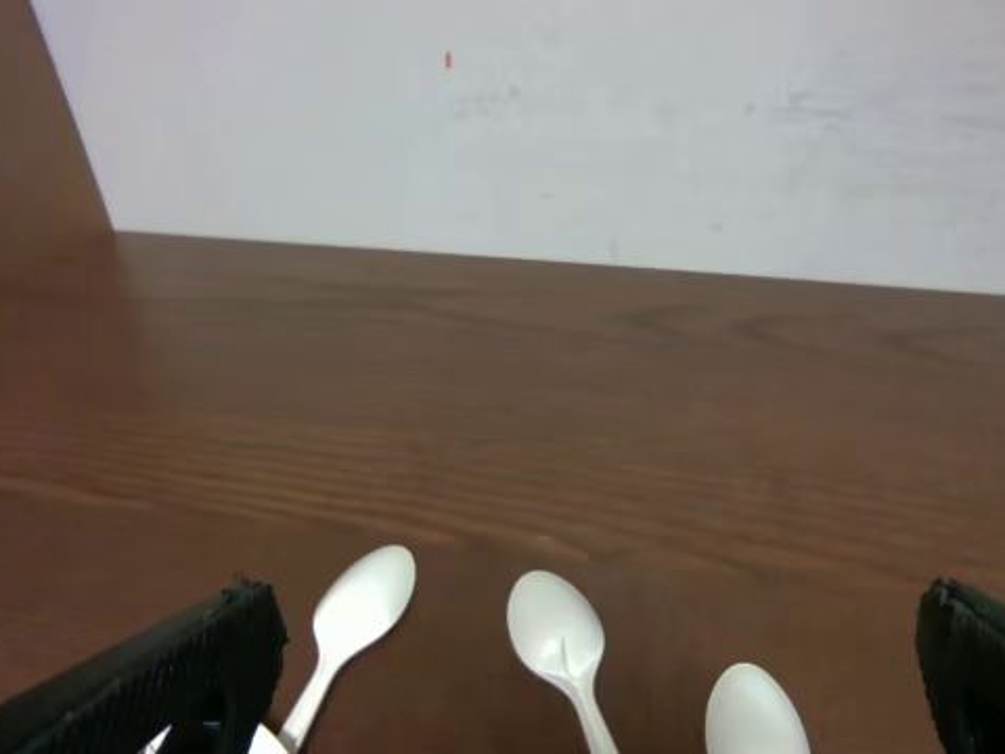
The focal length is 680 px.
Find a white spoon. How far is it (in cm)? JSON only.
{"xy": [557, 637], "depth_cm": 27.7}
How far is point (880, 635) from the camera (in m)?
0.29
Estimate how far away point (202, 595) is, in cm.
29.5
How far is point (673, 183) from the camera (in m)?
0.57
